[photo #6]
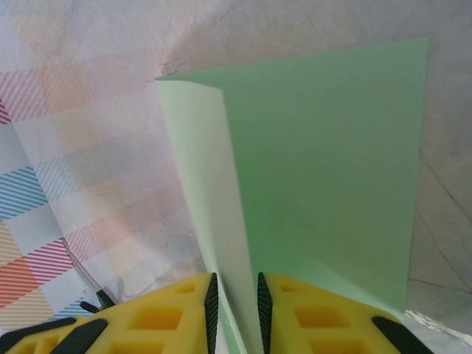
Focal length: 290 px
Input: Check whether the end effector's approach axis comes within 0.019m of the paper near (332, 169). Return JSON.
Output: {"value": false}
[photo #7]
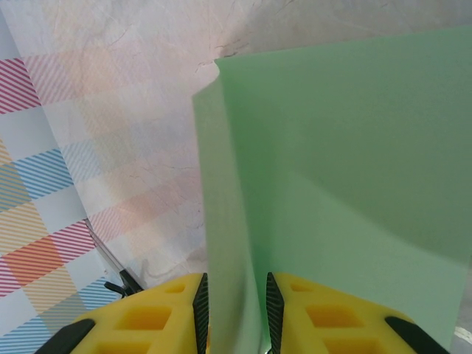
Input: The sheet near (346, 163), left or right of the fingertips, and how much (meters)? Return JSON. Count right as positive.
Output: {"right_m": 0.038}
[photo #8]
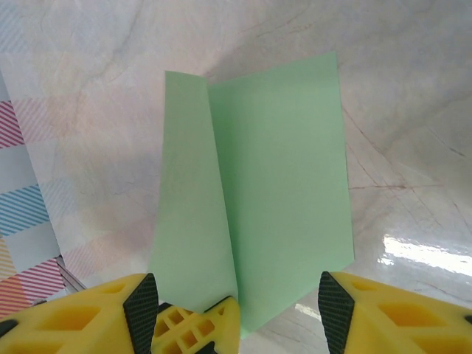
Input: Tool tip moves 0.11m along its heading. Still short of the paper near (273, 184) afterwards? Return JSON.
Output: {"value": false}
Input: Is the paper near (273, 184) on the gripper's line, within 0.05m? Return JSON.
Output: {"value": true}
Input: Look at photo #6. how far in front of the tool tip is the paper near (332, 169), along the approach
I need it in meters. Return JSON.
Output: {"value_m": 0.006}
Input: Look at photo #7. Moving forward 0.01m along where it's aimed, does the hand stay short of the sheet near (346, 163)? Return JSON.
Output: {"value": true}
